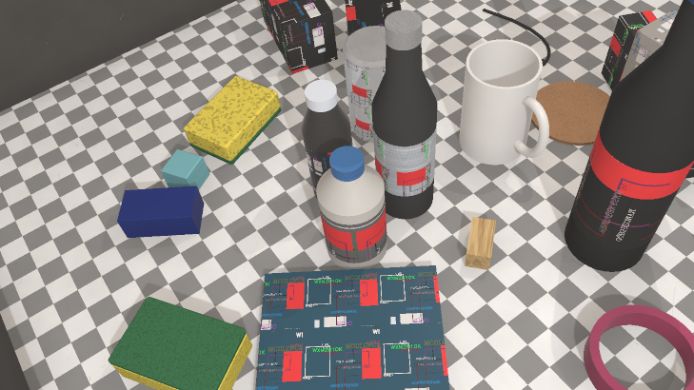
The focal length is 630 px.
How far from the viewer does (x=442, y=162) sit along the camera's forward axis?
711 mm

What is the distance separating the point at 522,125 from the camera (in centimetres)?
66.1

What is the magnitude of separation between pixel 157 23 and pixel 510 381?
659 millimetres

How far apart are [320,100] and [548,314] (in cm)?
29.0

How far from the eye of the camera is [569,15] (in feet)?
2.78

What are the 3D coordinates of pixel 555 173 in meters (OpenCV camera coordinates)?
(0.227, -0.023, 0.688)

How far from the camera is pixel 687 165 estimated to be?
1.621 ft

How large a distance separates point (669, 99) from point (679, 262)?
228 millimetres

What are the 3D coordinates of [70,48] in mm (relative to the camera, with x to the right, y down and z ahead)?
(-363, -192, 825)

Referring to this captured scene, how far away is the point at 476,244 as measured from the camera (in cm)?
61.4

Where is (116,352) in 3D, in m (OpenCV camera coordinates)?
(-0.205, 0.140, 0.560)

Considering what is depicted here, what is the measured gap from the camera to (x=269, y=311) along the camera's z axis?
23.58 inches

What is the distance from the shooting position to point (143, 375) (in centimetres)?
54.7

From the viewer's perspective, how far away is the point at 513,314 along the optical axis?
592 mm

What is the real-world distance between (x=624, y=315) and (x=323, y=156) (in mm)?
311

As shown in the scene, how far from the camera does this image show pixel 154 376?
21.42 inches
